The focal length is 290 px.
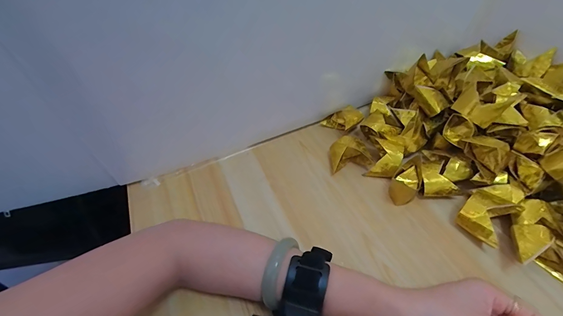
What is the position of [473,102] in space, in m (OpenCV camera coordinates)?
(0.244, -0.071, 0.371)

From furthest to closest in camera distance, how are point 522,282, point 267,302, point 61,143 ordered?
point 61,143, point 522,282, point 267,302

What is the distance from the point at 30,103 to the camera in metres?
0.240

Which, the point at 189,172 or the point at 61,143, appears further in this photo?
the point at 189,172

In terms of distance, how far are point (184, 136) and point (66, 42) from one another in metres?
0.388

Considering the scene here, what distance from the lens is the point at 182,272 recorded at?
0.249m

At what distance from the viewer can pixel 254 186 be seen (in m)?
0.385

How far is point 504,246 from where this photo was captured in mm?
320

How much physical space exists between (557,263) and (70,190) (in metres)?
0.619

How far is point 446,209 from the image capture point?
0.356 meters

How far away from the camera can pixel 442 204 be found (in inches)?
14.15

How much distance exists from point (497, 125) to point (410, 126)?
0.334 ft

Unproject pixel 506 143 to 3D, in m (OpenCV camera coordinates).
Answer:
(0.264, -0.017, 0.343)

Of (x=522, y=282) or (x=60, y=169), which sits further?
(x=60, y=169)

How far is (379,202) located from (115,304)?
29.8cm

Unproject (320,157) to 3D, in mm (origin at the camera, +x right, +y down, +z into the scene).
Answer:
(57, -1, 427)

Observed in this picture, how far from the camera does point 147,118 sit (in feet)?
1.414

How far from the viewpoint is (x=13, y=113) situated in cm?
24.6

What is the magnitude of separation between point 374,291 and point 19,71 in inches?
11.57

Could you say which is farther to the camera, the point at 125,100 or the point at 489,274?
the point at 125,100

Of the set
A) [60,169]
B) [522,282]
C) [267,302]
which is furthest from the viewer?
[60,169]

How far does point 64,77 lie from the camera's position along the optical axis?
8.80 inches

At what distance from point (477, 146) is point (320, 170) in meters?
0.194
